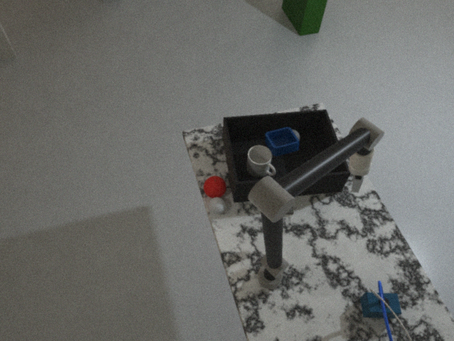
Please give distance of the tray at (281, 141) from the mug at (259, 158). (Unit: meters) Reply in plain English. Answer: Best guess: 0.11m.
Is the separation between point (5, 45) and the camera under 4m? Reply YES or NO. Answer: YES
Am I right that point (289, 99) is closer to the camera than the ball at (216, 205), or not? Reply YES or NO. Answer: NO
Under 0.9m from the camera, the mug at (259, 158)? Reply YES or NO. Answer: NO
